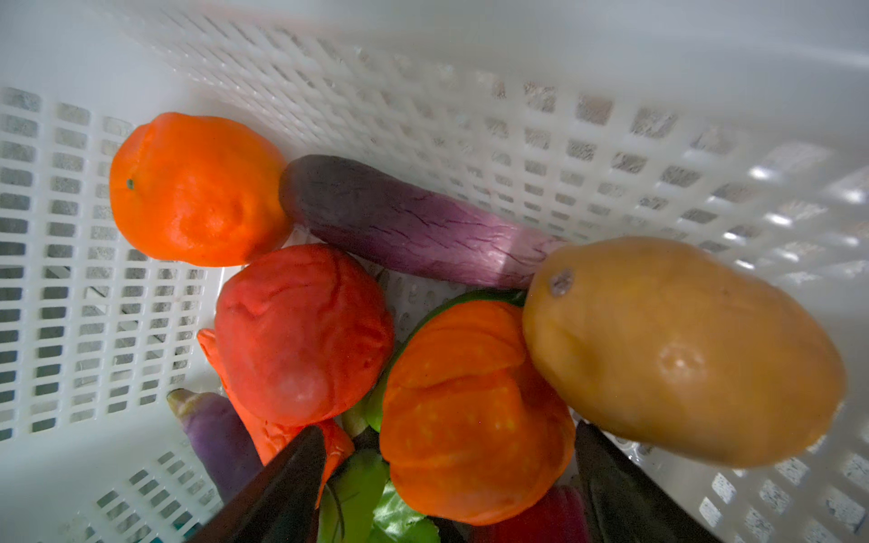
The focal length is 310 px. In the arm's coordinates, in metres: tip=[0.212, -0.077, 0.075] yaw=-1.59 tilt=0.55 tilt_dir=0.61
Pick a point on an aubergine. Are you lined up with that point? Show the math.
Aubergine: at (408, 225)
Where the gripper would land: (442, 441)
Offset right in the image: about -0.023 m
Offset up in the image: about 0.066 m
Image right, in the arm's axes = (cos(yaw), sin(yaw)) = (cos(-1.59), sin(-1.59)) = (-0.019, -1.000)
Image up, in the arm's axes = (-sin(yaw), cos(yaw)) = (1.000, -0.019)
Move = offset right * image right + offset up * image up = -0.023 * (-0.019, -1.000) + 0.066 * (1.000, -0.019) = (0.066, 0.022) m
Goal = tip + move = (0.212, -0.077) + (0.066, 0.022) = (0.278, -0.055) m
Distance to move = sqrt(0.066^2 + 0.022^2) = 0.070 m
Lined up (within 0.02 m)? 0.070 >= 0.02, so no
